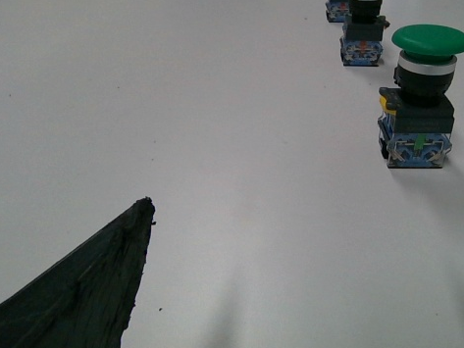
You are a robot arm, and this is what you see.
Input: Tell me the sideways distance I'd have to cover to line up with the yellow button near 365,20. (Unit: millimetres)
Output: 68 mm right.
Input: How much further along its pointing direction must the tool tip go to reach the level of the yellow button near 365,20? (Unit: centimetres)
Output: Around 26.4 cm.
